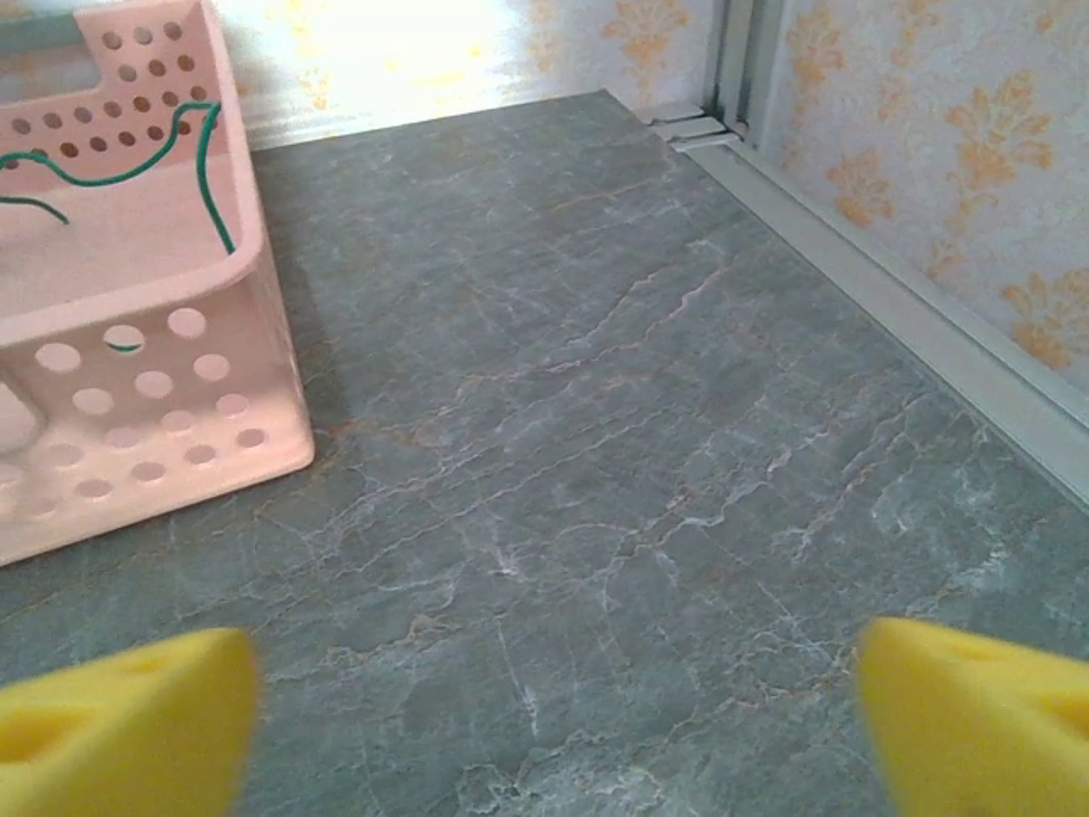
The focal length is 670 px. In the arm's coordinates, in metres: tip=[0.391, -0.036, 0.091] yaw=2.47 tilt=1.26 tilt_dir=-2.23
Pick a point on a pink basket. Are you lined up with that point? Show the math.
Pink basket: pixel (153, 392)
Spot straight below the gripper: (572, 814)
Error right in the picture ≈ -0.106 m
Error up in the picture ≈ 0.083 m
Picture right, in the arm's axes = (cos(yaw), sin(yaw)) = (cos(2.47), sin(2.47)) = (-0.783, 0.622)
Picture up, in the arm's axes = (-sin(yaw), cos(yaw)) = (-0.622, -0.783)
Move = error right × picture right + error up × picture up = -0.106 × (-0.783, 0.622) + 0.083 × (-0.622, -0.783) = (0.031, -0.131) m
New position = tip + move = (0.391, -0.036) + (0.031, -0.131) = (0.422, -0.167) m
Length of the move = √(0.031² + (-0.131)²) = 0.135 m
Lined up (within 0.02 m)? 0.135 ≥ 0.02, so no
